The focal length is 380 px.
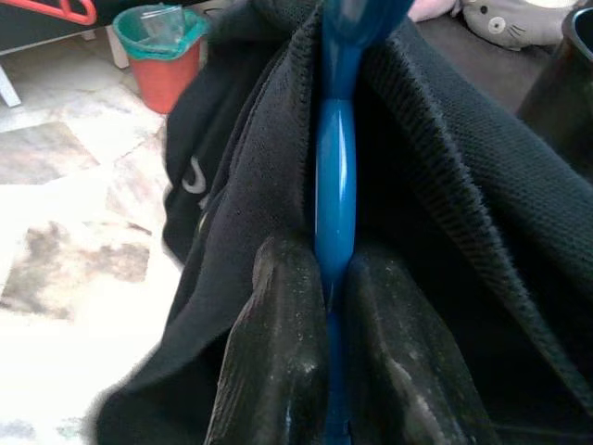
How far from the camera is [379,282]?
69 mm

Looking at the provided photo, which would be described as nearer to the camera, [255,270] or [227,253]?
[255,270]

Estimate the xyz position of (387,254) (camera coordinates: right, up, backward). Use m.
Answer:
(0.018, -0.007, -0.078)

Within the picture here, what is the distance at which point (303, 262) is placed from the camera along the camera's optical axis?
0.077 meters

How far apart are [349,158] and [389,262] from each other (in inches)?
0.90

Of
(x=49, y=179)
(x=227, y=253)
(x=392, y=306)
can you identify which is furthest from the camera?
(x=49, y=179)

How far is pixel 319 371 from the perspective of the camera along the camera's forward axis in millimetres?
56

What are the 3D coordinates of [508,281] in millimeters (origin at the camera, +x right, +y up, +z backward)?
(40, -11, -71)

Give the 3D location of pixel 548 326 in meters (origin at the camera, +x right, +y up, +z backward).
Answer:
(0.048, -0.020, -0.071)

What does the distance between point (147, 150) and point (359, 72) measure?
1219mm

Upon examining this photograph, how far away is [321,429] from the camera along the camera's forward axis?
5.5 cm

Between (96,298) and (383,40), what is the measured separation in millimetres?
980

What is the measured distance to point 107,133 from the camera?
118.8 centimetres

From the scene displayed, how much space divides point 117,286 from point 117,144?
1.637ft

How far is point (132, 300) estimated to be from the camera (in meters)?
0.891

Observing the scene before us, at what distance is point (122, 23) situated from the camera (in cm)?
110.0

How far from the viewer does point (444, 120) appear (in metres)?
0.072

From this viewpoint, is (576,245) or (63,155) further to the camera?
(63,155)

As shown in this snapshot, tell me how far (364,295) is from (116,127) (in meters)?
1.334

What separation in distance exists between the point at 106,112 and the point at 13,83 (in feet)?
1.078

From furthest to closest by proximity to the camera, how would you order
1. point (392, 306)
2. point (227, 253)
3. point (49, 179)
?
point (49, 179) → point (227, 253) → point (392, 306)

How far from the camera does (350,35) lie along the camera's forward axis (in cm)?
6.4

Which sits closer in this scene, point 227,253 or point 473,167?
point 473,167
